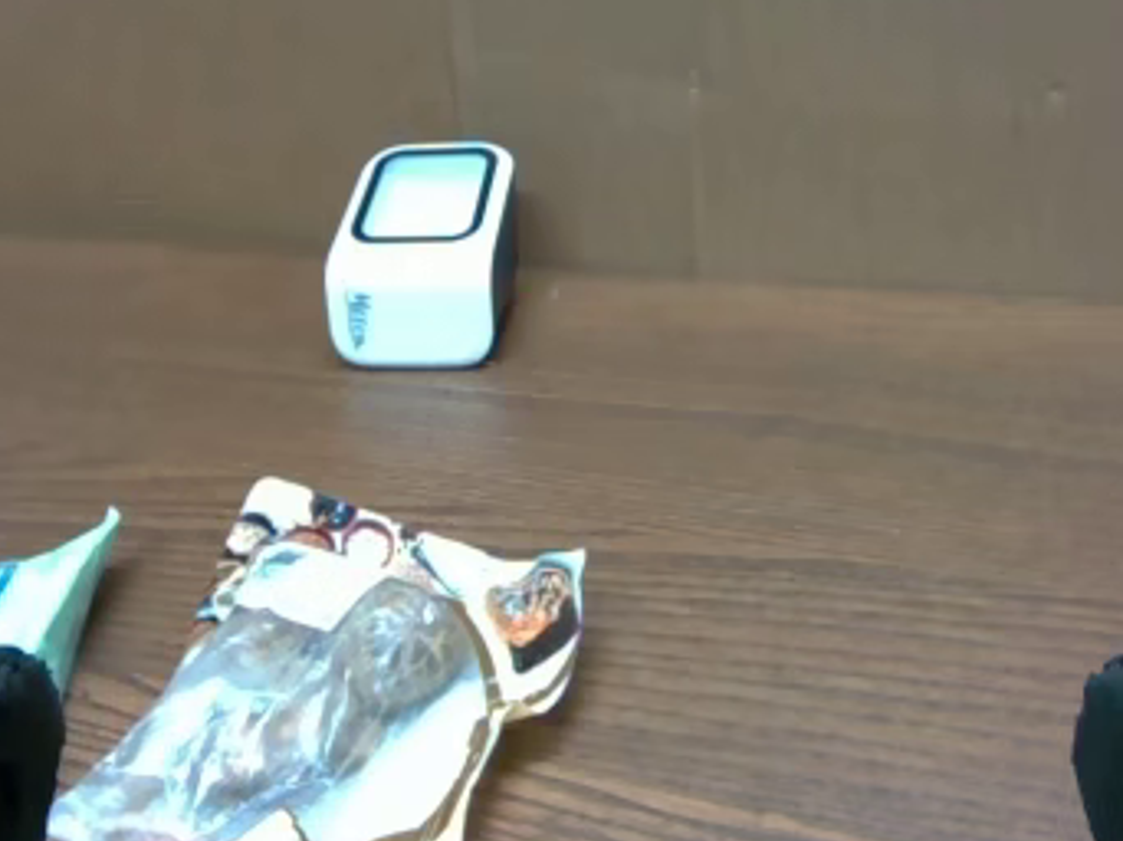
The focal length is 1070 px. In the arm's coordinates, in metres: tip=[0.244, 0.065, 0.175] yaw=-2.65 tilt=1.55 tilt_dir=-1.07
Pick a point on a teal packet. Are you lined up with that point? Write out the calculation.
Teal packet: pixel (11, 602)
Going straight down, the gripper lands: below the image
Gap right in the image ≈ -0.208 m
Gap up in the image ≈ 0.215 m
Image right, in the arm's axes = (cos(yaw), sin(yaw)) = (cos(-2.65), sin(-2.65)) = (-0.882, -0.472)
Image up, in the arm's axes = (-sin(yaw), cos(yaw)) = (0.472, -0.882)
Move = gap right × image right + gap up × image up = -0.208 × (-0.882, -0.472) + 0.215 × (0.472, -0.882) = (0.285, -0.091) m
Target = tip + move = (0.244, 0.065) + (0.285, -0.091) = (0.529, -0.026) m
Distance to move = √(0.285² + (-0.091)²) = 0.299 m
Lined up (within 0.02 m)? 0.299 ≥ 0.02, so no
